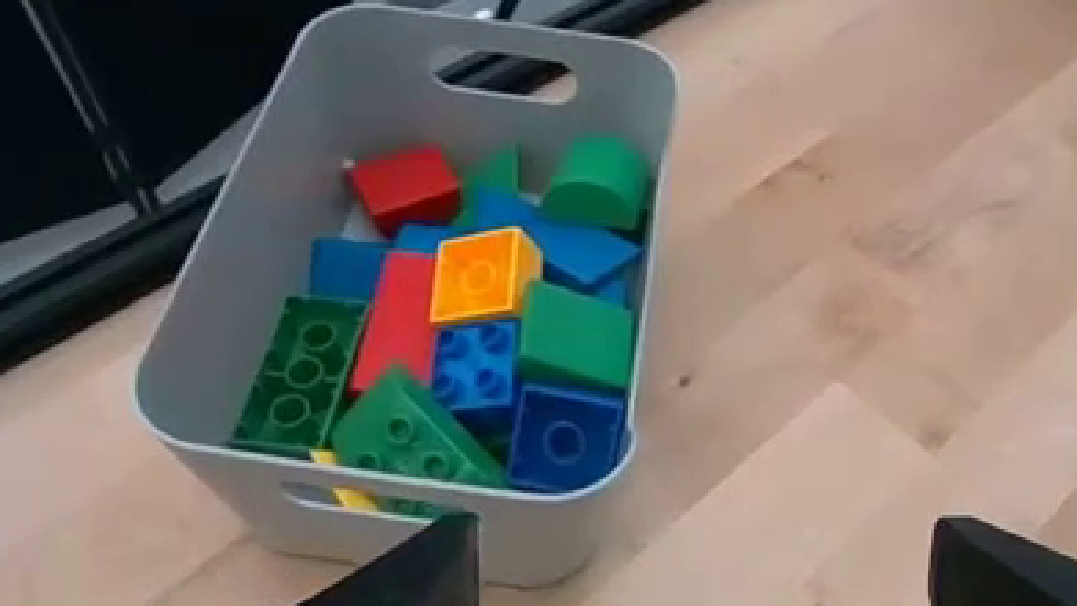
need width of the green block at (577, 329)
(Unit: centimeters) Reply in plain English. The green block at (577, 329): about 3.9 centimetres.
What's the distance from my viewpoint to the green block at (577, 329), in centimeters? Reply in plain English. 30.3 centimetres.
